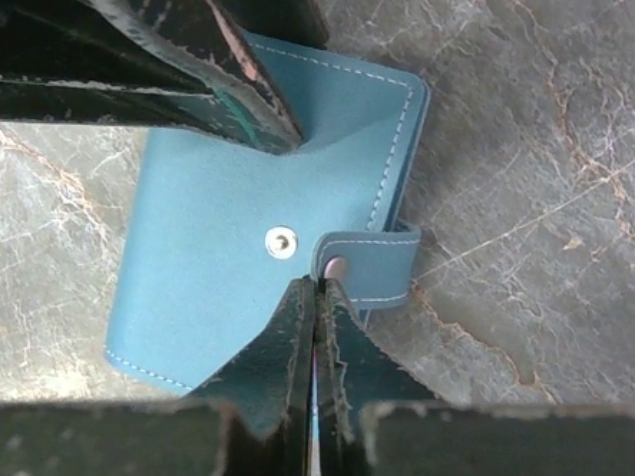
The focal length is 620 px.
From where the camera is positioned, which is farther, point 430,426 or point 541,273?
point 541,273

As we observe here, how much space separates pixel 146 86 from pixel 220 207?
2.07 inches

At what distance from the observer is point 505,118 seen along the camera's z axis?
17.6 cm

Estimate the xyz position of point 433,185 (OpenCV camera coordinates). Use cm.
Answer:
(3.4, -1.6, 18.3)

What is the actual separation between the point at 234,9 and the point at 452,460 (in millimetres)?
147

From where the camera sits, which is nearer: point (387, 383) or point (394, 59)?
point (387, 383)

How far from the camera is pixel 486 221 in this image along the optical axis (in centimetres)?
18.2

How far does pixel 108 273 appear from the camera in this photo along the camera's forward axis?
0.686 feet

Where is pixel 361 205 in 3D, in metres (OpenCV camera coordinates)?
(0.012, -0.009, 0.164)

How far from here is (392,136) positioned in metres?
0.16

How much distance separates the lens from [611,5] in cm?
16.5

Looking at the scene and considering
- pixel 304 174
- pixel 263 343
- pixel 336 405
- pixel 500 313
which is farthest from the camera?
pixel 500 313

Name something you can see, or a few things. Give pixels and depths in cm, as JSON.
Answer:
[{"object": "button", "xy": [281, 245], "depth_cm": 17.0}, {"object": "snap strap", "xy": [370, 265], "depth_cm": 16.1}]

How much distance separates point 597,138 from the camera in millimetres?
172

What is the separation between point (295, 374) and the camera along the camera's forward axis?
8.8cm

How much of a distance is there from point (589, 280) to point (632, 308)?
15 millimetres

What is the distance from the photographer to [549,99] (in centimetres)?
17.3

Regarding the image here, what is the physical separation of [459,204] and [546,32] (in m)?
0.05
